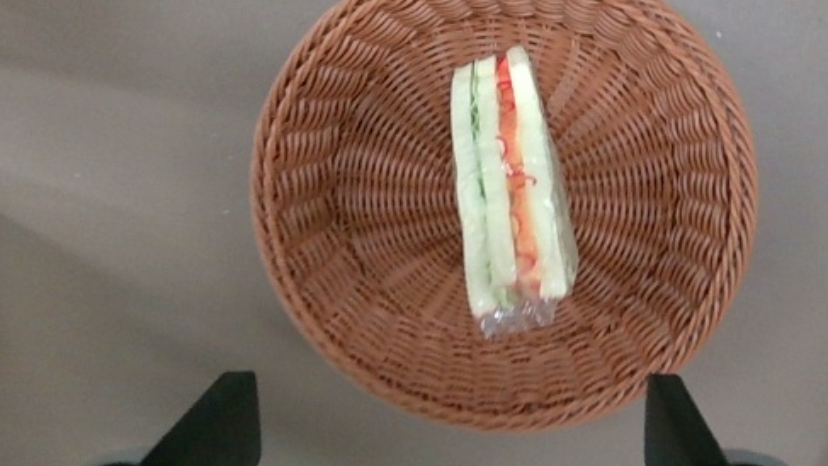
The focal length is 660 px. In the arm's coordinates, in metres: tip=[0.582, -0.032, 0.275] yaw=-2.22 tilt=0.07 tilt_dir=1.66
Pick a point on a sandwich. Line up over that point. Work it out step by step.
Sandwich: pixel (512, 196)
Going straight down, the gripper lands at: (497, 206)
Gap right in the picture ≈ 0.008 m
Gap up in the picture ≈ 0.003 m
Picture right, in the arm's axes = (cos(yaw), sin(yaw)) = (cos(-2.22), sin(-2.22)) = (-0.605, -0.797)
Picture up, in the arm's axes = (-sin(yaw), cos(yaw)) = (0.797, -0.605)
Move = gap right × picture right + gap up × picture up = 0.008 × (-0.605, -0.797) + 0.003 × (0.797, -0.605) = (-0.002, -0.008) m
Target = tip + move = (0.582, -0.032) + (-0.002, -0.008) = (0.580, -0.040) m
Length of the move = √((-0.002)² + (-0.008)²) = 0.008 m
Lined up before the move (within 0.02 m)? 0.008 < 0.02, so yes
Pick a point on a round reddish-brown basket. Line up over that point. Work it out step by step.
Round reddish-brown basket: pixel (332, 267)
Going straight down, the gripper lands at: (497, 206)
Gap right in the picture ≈ -0.112 m
Gap up in the picture ≈ -0.065 m
Picture right, in the arm's axes = (cos(yaw), sin(yaw)) = (cos(-2.22), sin(-2.22)) = (-0.605, -0.797)
Picture up, in the arm's axes = (-sin(yaw), cos(yaw)) = (0.797, -0.605)
Move = gap right × picture right + gap up × picture up = -0.112 × (-0.605, -0.797) + (-0.065) × (0.797, -0.605) = (0.016, 0.129) m
Target = tip + move = (0.582, -0.032) + (0.016, 0.129) = (0.598, 0.097) m
Length of the move = √(0.016² + 0.129²) = 0.130 m
Lined up before the move (within 0.02 m)? 0.130 ≥ 0.02, so no
